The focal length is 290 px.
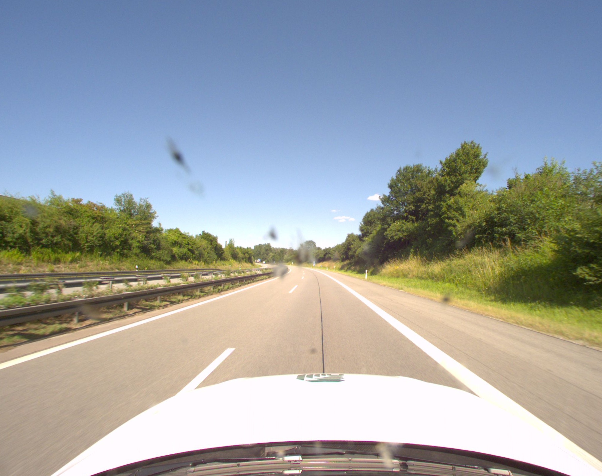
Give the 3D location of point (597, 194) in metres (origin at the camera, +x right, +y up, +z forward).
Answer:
(10.07, 1.44, 9.49)

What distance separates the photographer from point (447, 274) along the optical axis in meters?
20.0

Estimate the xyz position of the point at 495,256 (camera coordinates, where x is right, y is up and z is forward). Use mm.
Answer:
(11330, -1084, 16206)

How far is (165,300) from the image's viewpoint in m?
12.4

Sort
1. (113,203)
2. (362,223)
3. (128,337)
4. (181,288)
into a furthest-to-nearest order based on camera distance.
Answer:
(362,223) → (113,203) → (181,288) → (128,337)

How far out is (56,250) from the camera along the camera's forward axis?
27.8m

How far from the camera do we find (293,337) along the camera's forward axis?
608 cm

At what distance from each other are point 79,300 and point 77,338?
3.93 ft

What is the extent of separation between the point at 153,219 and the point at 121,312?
40.8 meters

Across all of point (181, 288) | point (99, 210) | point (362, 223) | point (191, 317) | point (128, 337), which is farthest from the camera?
point (362, 223)

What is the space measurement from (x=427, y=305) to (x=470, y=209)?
51.3 feet

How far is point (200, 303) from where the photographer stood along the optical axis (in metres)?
12.6

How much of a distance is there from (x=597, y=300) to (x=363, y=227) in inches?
2162

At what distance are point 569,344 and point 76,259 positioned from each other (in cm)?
3649

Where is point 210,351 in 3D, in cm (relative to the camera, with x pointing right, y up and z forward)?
(-164, -205, 524)

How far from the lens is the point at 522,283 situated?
41.8 feet

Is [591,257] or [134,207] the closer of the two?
[591,257]

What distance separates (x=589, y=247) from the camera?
361 inches

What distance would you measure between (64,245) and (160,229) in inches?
791

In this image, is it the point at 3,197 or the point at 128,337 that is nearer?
the point at 128,337

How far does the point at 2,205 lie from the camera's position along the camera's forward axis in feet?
81.9

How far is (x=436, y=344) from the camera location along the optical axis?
5.18 metres

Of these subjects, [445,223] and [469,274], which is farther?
[445,223]
